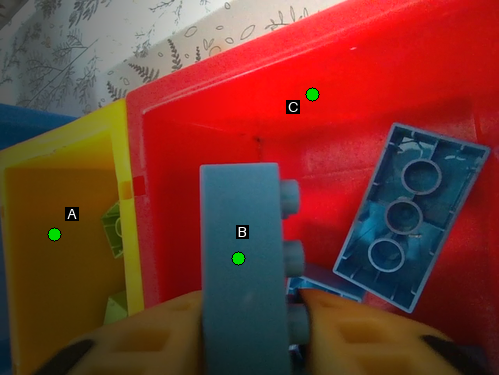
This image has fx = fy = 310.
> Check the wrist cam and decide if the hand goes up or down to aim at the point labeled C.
up
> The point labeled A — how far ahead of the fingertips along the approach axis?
8.7 cm
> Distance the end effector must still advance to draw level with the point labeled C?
3.5 cm
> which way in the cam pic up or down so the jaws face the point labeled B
up
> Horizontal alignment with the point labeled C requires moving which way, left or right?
right
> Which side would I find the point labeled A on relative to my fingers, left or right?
left
